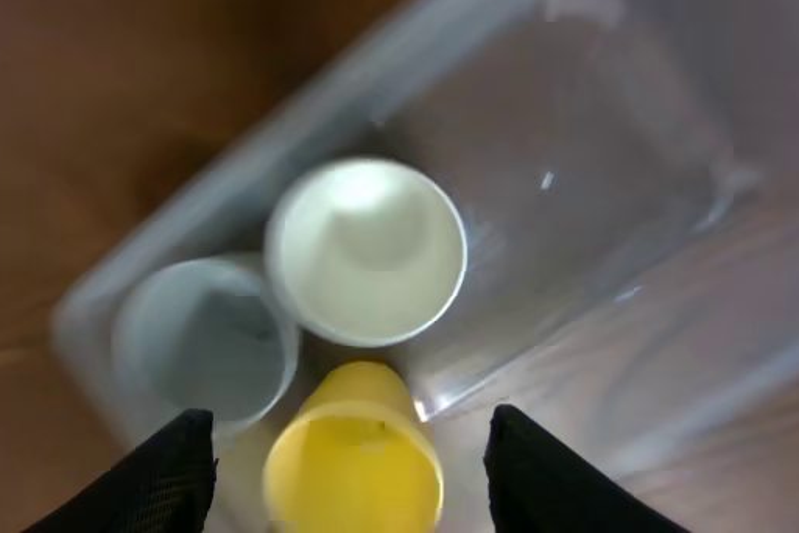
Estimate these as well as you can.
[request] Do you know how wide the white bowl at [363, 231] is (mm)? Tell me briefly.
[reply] The physical width of the white bowl at [363, 231] comes out to 77 millimeters.
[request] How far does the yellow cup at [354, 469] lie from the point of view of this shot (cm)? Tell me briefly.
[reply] Looking through the camera, the yellow cup at [354, 469] is about 24.4 centimeters away.
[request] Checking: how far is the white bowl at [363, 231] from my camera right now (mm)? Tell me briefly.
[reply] Along the camera's viewing axis, the white bowl at [363, 231] is 201 millimeters out.
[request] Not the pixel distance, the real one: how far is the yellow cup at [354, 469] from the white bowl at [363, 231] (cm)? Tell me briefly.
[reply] The yellow cup at [354, 469] and the white bowl at [363, 231] are 12.1 centimeters apart.
